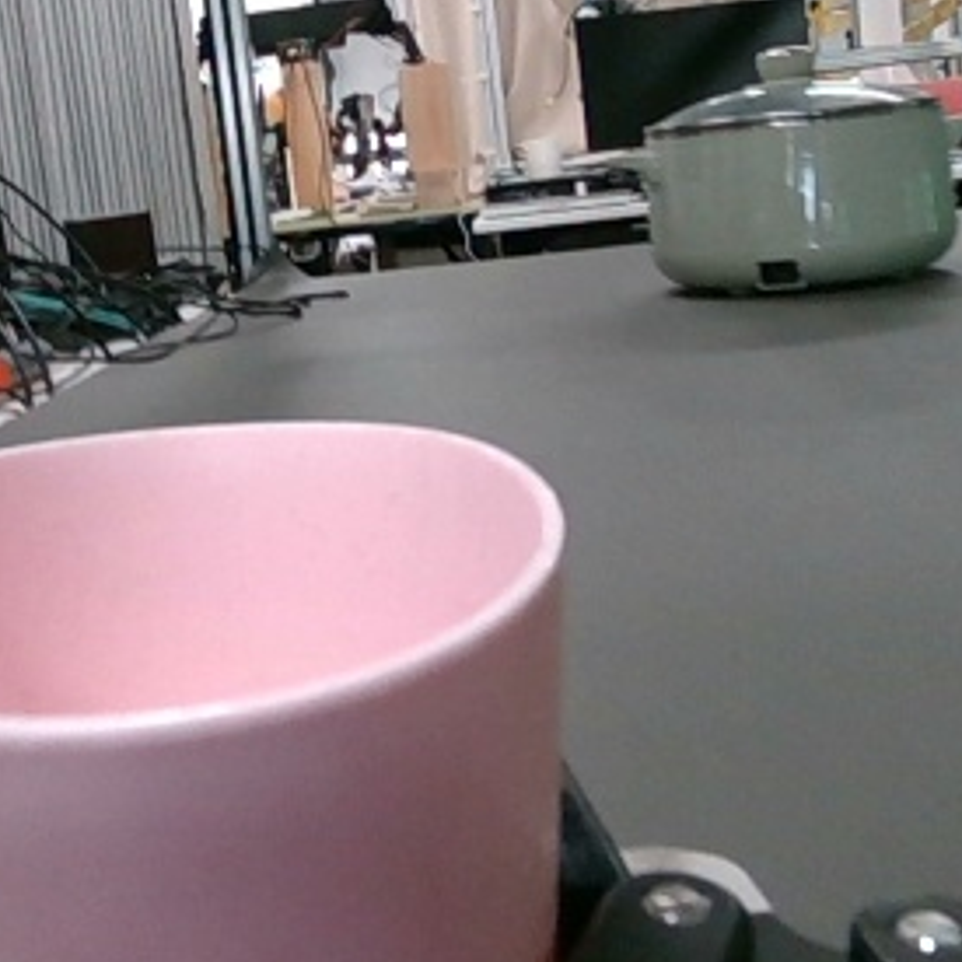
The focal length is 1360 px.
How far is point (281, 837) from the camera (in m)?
0.087
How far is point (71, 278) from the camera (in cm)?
142.5
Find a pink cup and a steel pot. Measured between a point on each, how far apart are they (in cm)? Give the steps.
Pink cup: at (152, 736), depth ≈ 8.4 cm
Steel pot: at (799, 183), depth ≈ 103.0 cm
Difference in the image plane ≈ 40.0 cm
Depth difference = 103.0 - 8.4 = 94.6 cm
Total distance = sqrt(difference in the image plane^2 + depth difference^2) = sqrt(40.0^2 + 94.6^2) = 102.7 cm
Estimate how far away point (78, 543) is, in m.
0.145
